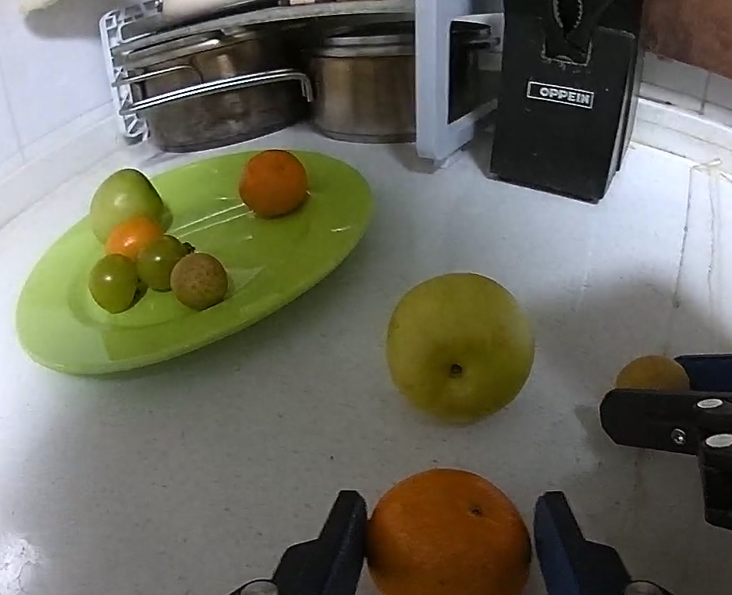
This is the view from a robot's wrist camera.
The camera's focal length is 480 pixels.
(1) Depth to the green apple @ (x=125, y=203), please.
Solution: 26 cm.
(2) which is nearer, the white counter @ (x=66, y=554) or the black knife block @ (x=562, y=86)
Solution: The white counter.
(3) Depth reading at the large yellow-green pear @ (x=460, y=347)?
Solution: 14 cm.
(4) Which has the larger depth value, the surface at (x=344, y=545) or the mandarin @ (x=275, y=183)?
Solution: The mandarin @ (x=275, y=183).
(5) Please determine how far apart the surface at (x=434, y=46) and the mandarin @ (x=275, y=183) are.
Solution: 13 cm.
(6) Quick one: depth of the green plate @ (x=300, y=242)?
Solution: 25 cm.
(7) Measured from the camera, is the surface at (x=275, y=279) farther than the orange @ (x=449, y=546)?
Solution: Yep.
